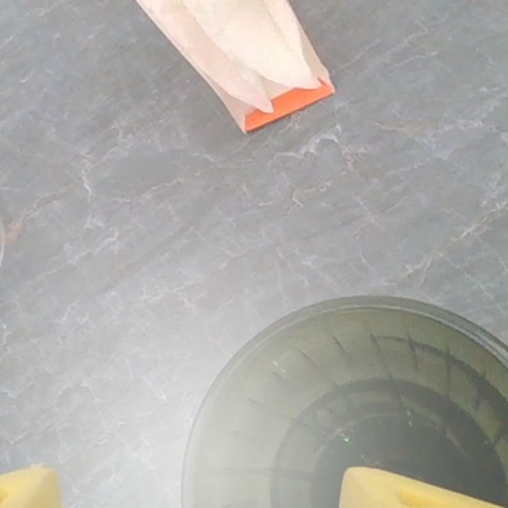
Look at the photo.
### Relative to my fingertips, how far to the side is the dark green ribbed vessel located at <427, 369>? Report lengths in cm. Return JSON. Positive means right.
{"right_cm": 6.9}

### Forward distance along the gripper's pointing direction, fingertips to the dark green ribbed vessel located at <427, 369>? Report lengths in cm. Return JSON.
{"value_cm": 8.4}

